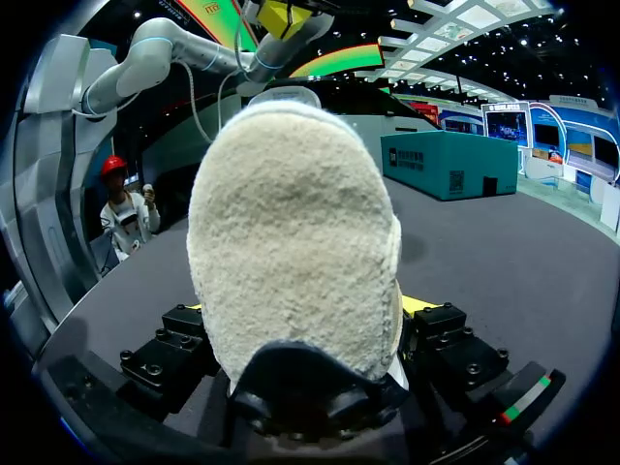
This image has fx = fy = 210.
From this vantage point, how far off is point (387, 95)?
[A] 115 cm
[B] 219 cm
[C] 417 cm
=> B
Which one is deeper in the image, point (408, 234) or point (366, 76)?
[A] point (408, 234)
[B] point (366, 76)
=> B
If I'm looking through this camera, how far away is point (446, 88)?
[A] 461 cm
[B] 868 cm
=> A
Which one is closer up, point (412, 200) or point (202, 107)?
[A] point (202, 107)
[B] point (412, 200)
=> B
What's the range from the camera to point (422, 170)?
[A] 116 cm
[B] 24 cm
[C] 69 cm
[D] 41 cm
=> D
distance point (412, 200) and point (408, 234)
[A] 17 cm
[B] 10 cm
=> A
